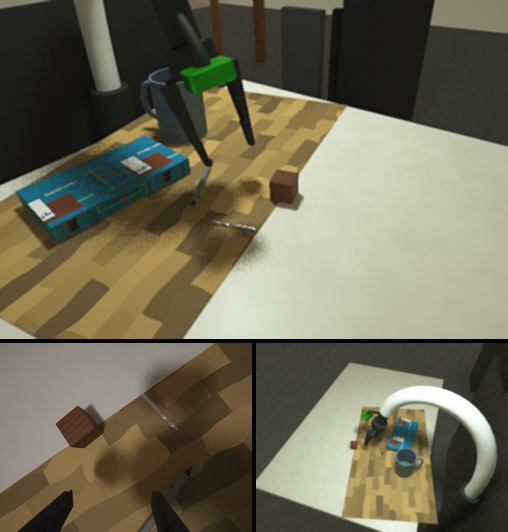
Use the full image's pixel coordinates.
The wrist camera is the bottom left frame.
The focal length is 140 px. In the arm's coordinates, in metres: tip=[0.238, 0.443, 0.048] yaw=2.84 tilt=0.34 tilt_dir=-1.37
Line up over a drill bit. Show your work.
Drill bit: at (158, 411)
Where the gripper would land: (123, 485)
Offset right in the picture ~ 0.042 m
Offset up in the picture ~ 0.088 m
Picture right, in the arm's axes = (cos(yaw), sin(yaw)) = (cos(2.84), sin(2.84)) = (-0.955, 0.297)
Picture up, in the arm's axes = (-sin(yaw), cos(yaw)) = (-0.297, -0.955)
Move = offset right * picture right + offset up * picture up = 0.042 * (-0.955, 0.297) + 0.088 * (-0.297, -0.955) = (-0.066, -0.072) m
Goal = tip + move = (0.238, 0.443) + (-0.066, -0.072) = (0.172, 0.371) m
Length of the move = sqrt((-0.066)**2 + (-0.072)**2) = 0.098 m
Lined up to begin with (within 0.02 m)? 0.098 >= 0.02, so no
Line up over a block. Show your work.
Block: at (79, 428)
Where the gripper would land: (123, 485)
Offset right in the picture ~ -0.043 m
Offset up in the picture ~ 0.064 m
Picture right, in the arm's axes = (cos(yaw), sin(yaw)) = (cos(2.84), sin(2.84)) = (-0.955, 0.297)
Picture up, in the arm's axes = (-sin(yaw), cos(yaw)) = (-0.297, -0.955)
Move = offset right * picture right + offset up * picture up = -0.043 * (-0.955, 0.297) + 0.064 * (-0.297, -0.955) = (0.022, -0.074) m
Goal = tip + move = (0.238, 0.443) + (0.022, -0.074) = (0.260, 0.369) m
Length of the move = sqrt(0.022**2 + (-0.074)**2) = 0.077 m
Lined up to begin with (within 0.02 m)? 0.077 >= 0.02, so no
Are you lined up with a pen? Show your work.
Pen: at (168, 497)
Where the gripper would land: (123, 485)
Offset right in the picture ~ 0.051 m
Offset up in the picture ~ -0.008 m
Picture right, in the arm's axes = (cos(yaw), sin(yaw)) = (cos(2.84), sin(2.84)) = (-0.955, 0.297)
Picture up, in the arm's axes = (-sin(yaw), cos(yaw)) = (-0.297, -0.955)
Move = offset right * picture right + offset up * picture up = 0.051 * (-0.955, 0.297) + (-0.008) * (-0.297, -0.955) = (-0.046, 0.023) m
Goal = tip + move = (0.238, 0.443) + (-0.046, 0.023) = (0.192, 0.466) m
Length of the move = sqrt((-0.046)**2 + 0.023**2) = 0.051 m
Lined up (within 0.02 m)? 0.051 >= 0.02, so no
